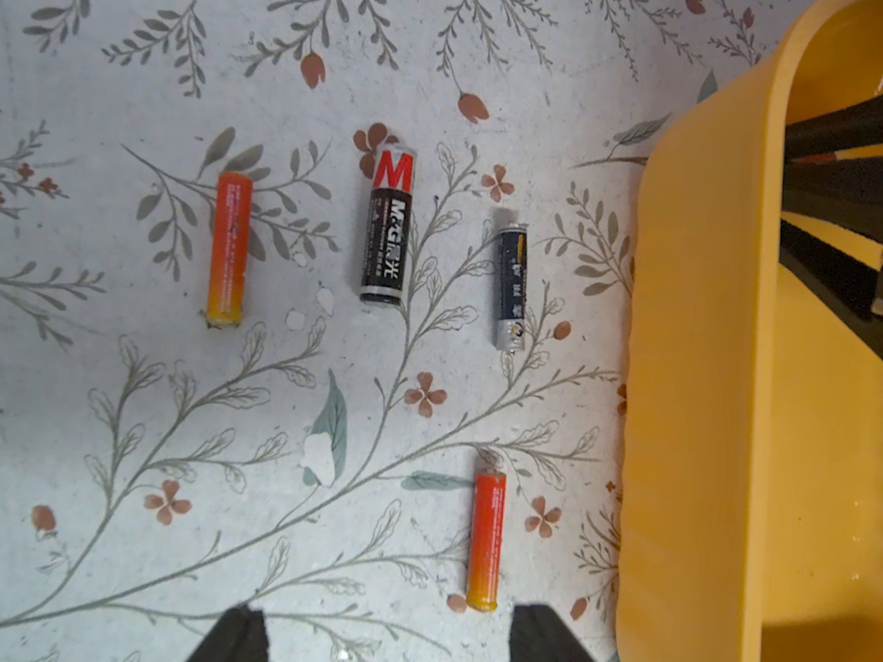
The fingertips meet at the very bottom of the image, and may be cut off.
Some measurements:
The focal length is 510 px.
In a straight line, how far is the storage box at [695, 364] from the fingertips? My estimate: 11.4 centimeters.
